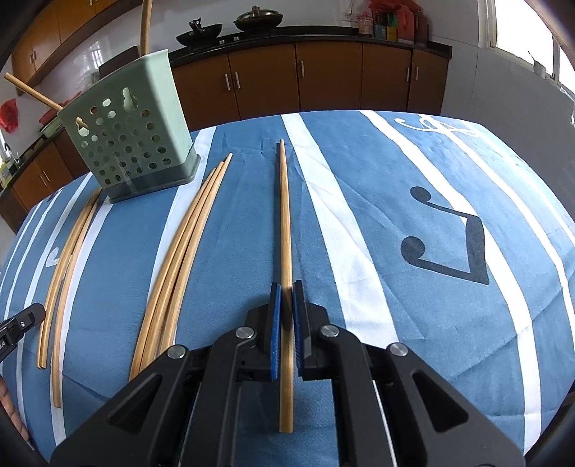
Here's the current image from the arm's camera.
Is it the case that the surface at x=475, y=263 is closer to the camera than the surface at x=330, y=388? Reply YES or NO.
NO.
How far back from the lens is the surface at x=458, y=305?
Around 11 cm.
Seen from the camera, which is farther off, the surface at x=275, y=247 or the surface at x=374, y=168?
The surface at x=374, y=168.
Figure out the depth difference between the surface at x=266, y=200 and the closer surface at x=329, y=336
Around 11 cm.
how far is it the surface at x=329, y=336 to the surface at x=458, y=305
Around 11 cm.
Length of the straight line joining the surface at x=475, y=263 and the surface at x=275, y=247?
Around 16 cm.
